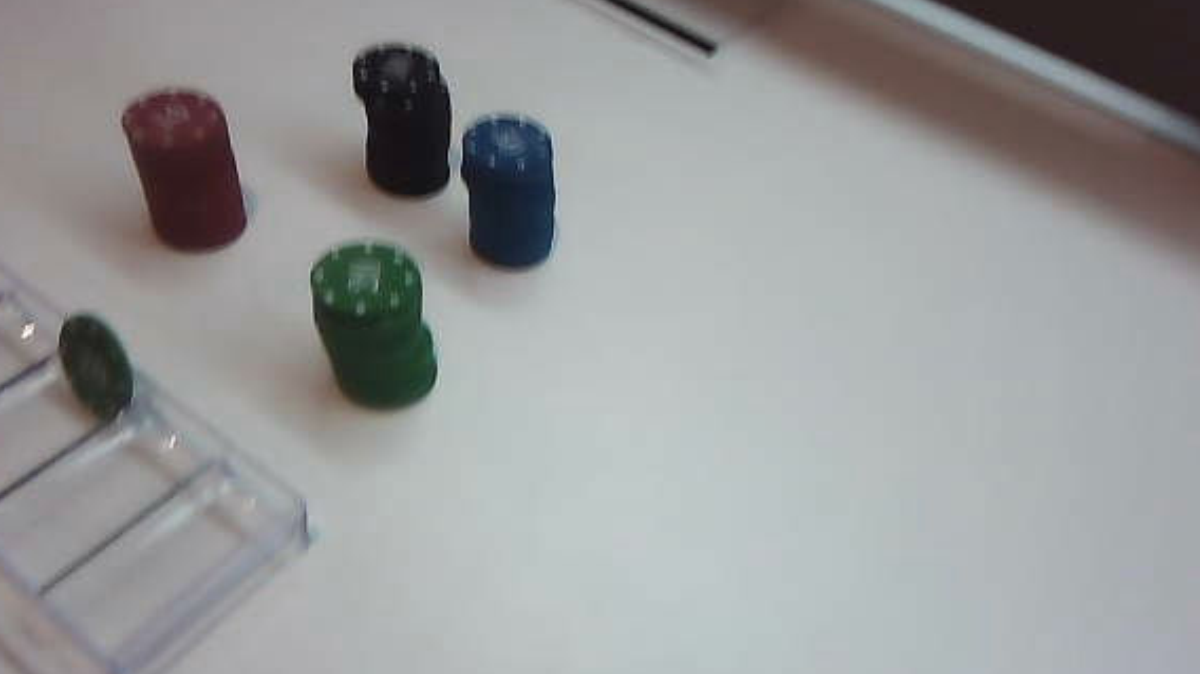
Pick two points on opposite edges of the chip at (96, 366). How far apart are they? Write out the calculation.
True size ≈ 3.9 cm
Opposite edges: (71, 315), (120, 413)
Size in the image = √((120 − 71)² + (413 − 315)²) = 110 px
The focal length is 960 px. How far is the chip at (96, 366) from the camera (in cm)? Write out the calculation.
Distance = focal length × true size ÷ size in the image = 960 × 3.9 ÷ 110 = 34.0 cm
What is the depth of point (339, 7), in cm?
56.0
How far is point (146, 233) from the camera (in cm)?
42.2
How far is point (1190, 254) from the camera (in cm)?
51.6
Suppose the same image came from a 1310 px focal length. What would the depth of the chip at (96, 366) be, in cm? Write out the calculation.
Distance = focal length × true size ÷ size in the image = 1310 × 3.9 ÷ 110 = 46.4 cm
